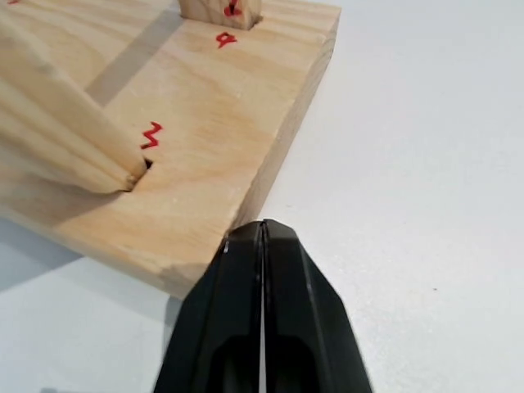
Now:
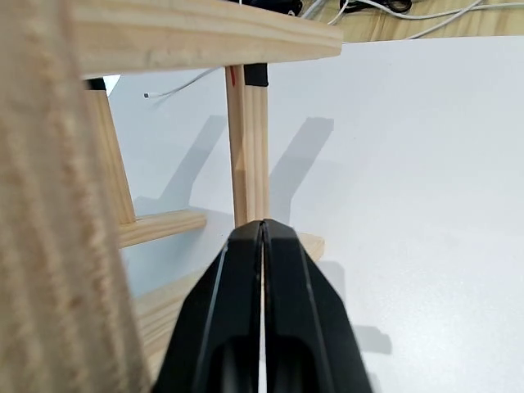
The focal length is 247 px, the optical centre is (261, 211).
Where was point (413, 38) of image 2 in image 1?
out of view
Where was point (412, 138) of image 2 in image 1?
out of view
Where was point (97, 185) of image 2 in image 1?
moved
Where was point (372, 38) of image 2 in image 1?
out of view
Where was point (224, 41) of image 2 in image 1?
out of view
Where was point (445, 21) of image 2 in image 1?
out of view
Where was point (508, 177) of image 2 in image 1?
out of view
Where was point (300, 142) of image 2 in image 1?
out of view
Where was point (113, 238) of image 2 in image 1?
moved
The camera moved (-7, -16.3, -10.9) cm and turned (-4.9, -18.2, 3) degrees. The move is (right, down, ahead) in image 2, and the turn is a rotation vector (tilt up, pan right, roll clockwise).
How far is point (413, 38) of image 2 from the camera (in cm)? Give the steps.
In image 1: out of view, so can't triangulate
Depth by eye ≈ 32.1 cm
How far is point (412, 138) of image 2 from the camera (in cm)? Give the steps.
In image 1: out of view, so can't triangulate
Depth by eye ≈ 26.9 cm
